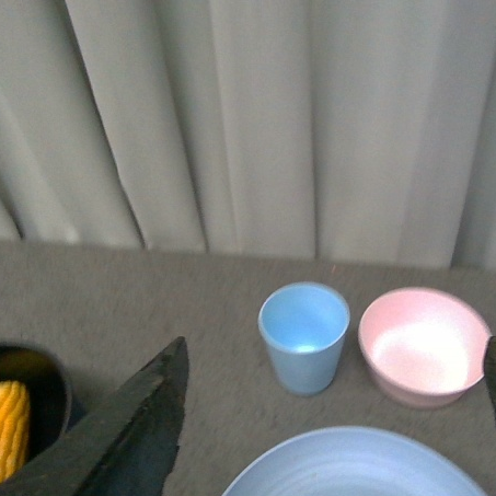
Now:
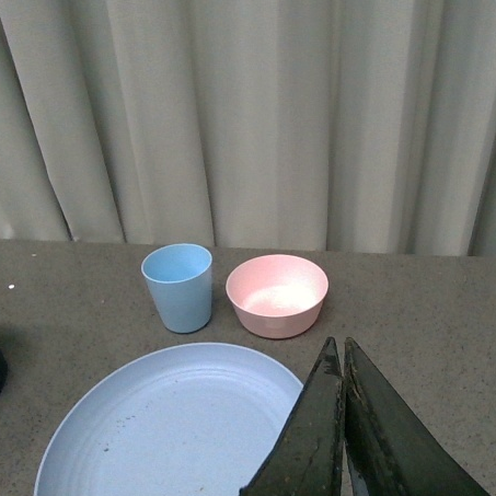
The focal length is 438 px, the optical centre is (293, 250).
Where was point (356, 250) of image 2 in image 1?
[490, 266]
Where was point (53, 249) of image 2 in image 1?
[125, 259]
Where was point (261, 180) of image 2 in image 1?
[386, 186]
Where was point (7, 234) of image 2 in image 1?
[70, 239]
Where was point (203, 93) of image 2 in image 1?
[320, 76]
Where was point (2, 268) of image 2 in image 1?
[73, 287]
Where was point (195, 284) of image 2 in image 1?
[331, 351]
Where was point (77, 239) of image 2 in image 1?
[151, 246]
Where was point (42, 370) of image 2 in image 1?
hidden
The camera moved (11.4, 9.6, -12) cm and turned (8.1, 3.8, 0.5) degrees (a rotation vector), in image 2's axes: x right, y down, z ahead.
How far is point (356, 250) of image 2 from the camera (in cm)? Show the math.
In image 1: (490, 266)
Lens distortion: small
With the camera's turn undone = (490, 266) rotated by (-8.1, -3.8, -0.5) degrees = (459, 326)
Shift in x = 459 - 356 = 103 px
Pixels from centre = 459 - 293 = 166 px
Depth = (focal length · move right - pixels from centre · move ahead) / shift = (438 · 11.4 - 166 · (-12)) / 103 = (4993.2 - (-1992)) / 103 = 6985.2 / 103 = 67.8 cm
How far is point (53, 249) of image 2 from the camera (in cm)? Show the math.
In image 1: (125, 259)
Lens distortion: small
With the camera's turn undone = (125, 259) rotated by (-8.1, -3.8, -0.5) degrees = (89, 324)
Shift in y = 324 - 249 = 75 px
Pixels from centre = 324 - 250 = 74 px
Depth = (focal length · move down - pixels from centre · move ahead) / shift = (438 · 9.6 - 74 · (-12)) / 75 = (4204.8 - (-888)) / 75 = 5092.8 / 75 = 67.9 cm
